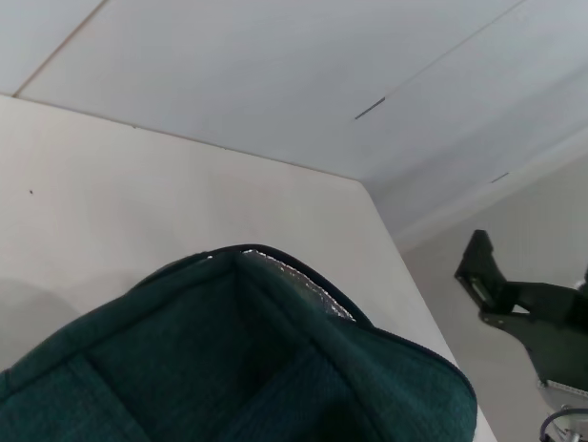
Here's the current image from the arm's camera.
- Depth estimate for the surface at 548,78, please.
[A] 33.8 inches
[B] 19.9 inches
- [A] 33.8 inches
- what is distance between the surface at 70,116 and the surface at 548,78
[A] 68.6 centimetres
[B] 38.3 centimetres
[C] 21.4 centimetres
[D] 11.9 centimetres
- [A] 68.6 centimetres
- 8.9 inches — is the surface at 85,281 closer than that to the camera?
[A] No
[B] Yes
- [A] No
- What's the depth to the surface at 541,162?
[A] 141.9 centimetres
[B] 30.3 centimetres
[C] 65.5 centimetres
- [A] 141.9 centimetres
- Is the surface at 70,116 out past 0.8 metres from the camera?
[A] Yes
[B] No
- [B] No
